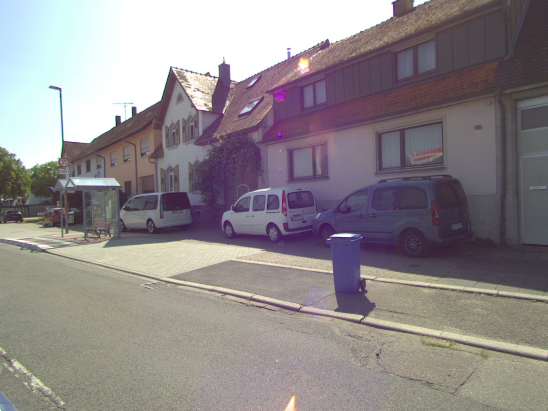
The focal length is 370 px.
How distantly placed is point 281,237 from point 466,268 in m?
6.14

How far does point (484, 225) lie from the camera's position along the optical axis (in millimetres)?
9460

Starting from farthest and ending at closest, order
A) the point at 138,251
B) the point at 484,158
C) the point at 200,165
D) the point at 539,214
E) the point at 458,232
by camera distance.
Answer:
the point at 200,165
the point at 138,251
the point at 484,158
the point at 539,214
the point at 458,232

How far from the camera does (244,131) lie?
668 inches

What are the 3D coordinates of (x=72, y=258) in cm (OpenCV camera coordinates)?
(-636, 162, 1163)

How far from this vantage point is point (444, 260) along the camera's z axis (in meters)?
7.63

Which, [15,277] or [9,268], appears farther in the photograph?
[9,268]

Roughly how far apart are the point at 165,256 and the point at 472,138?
8908 millimetres

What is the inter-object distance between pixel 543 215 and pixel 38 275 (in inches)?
474

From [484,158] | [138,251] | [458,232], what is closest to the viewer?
[458,232]

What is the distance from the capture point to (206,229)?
17.9m

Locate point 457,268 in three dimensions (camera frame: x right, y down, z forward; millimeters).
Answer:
(3474, 1153, 6917)

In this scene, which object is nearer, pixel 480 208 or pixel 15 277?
pixel 15 277

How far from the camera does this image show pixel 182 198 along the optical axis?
18645 mm

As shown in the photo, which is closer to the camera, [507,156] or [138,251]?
[507,156]

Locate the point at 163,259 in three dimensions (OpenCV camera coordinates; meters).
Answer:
(-2.99, 1.41, 9.98)

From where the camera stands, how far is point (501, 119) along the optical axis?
906cm

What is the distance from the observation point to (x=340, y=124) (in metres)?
12.6

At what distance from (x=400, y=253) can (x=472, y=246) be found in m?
2.01

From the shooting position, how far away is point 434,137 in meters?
10.9

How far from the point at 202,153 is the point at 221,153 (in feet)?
10.4

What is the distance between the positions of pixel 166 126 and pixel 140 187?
22.1 ft

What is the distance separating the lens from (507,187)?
29.4ft
